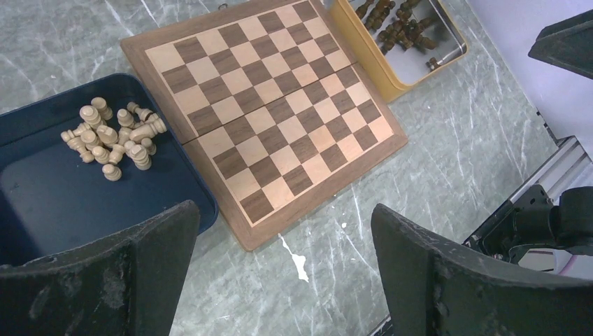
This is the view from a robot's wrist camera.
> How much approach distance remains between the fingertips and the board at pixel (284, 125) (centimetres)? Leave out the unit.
21
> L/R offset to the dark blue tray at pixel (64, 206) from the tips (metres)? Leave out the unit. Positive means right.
-0.24
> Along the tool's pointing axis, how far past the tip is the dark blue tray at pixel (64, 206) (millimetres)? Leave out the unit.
84
